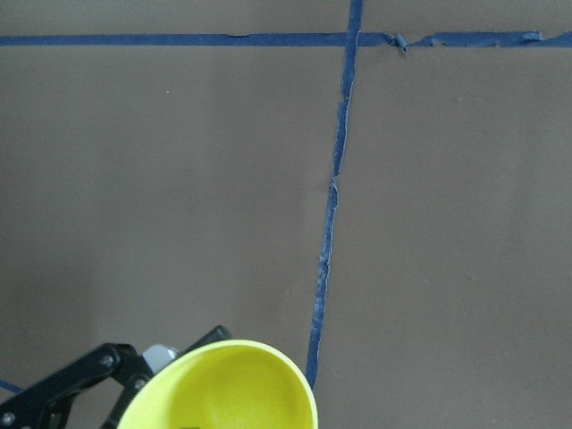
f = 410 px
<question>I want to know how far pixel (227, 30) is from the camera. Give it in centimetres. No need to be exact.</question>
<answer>I'd estimate 35 centimetres.</answer>
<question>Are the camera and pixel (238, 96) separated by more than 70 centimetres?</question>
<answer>no</answer>
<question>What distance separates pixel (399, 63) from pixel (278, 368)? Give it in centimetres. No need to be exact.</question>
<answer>Close to 23 centimetres.</answer>
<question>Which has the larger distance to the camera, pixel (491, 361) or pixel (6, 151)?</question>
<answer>It would be pixel (6, 151).</answer>
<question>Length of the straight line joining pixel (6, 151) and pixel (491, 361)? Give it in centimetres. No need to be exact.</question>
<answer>It comes to 52 centimetres.</answer>
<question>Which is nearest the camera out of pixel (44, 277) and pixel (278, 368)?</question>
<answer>Pixel (278, 368) is the nearer one.</answer>
